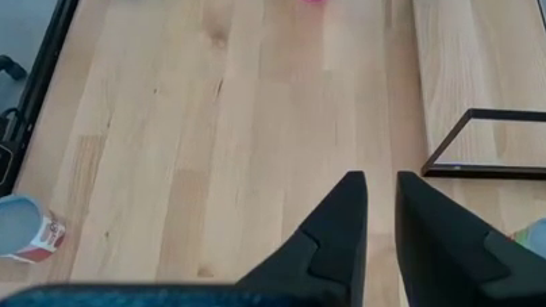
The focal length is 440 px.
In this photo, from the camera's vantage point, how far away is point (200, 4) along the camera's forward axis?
2.259 feet

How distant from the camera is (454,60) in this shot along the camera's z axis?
0.586m

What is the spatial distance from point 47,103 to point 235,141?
0.261 metres

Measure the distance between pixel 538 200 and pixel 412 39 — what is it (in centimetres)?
29.6

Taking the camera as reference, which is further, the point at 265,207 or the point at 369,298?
the point at 265,207

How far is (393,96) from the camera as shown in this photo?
616 millimetres

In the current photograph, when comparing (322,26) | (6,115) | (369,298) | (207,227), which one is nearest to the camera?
(369,298)

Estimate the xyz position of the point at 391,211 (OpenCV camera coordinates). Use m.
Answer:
(0.152, 0.074, 0.554)

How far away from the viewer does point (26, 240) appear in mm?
506

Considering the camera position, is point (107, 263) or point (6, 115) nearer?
point (107, 263)

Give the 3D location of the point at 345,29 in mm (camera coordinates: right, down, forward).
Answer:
(113, -194, 664)

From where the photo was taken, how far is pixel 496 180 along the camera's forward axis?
56.2 cm

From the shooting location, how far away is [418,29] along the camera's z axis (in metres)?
0.610

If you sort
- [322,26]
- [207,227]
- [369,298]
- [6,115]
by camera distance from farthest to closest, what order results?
[322,26]
[6,115]
[207,227]
[369,298]

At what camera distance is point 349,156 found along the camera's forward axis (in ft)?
1.916

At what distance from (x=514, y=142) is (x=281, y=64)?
0.340 m

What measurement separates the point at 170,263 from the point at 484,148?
408 mm

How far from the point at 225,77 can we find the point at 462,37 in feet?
1.153

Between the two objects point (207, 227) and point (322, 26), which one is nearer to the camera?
point (207, 227)

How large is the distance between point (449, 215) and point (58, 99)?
64.8 centimetres

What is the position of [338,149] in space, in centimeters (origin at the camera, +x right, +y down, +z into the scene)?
(9.0, -0.6, 58.9)

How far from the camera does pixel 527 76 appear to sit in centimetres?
57.1

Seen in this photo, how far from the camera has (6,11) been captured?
1.749 m
